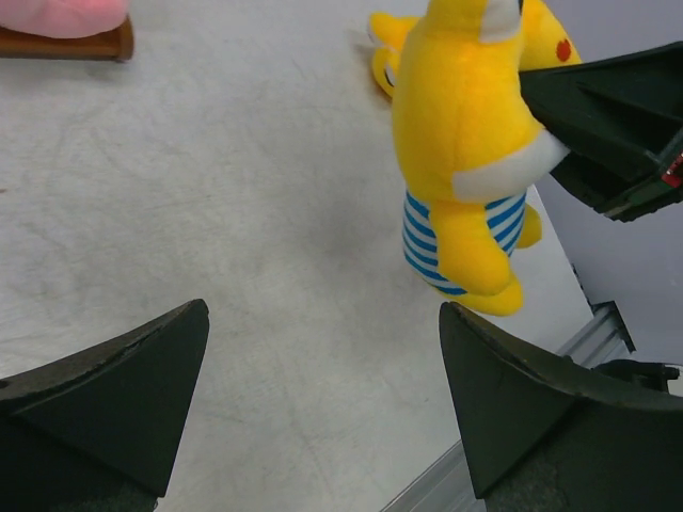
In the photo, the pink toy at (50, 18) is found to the left of the gripper.
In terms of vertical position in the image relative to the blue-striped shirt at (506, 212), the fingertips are further down.
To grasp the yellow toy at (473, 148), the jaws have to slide right.
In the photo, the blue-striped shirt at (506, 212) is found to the right of the gripper.
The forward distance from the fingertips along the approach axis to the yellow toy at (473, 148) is 7 cm.
